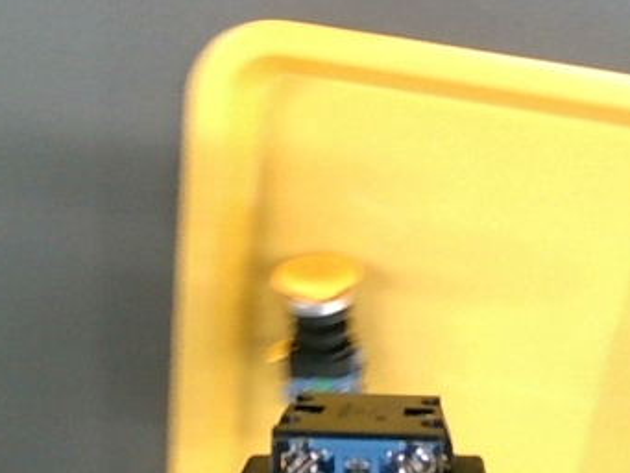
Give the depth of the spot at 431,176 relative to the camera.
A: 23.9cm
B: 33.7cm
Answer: B
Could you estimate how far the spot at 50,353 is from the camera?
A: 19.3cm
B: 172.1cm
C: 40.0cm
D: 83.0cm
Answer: C
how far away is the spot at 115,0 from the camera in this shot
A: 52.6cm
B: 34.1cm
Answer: B
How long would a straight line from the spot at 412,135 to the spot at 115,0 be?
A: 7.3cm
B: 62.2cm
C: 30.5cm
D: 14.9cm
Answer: D
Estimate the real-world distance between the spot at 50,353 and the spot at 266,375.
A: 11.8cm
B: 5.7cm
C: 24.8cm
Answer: A
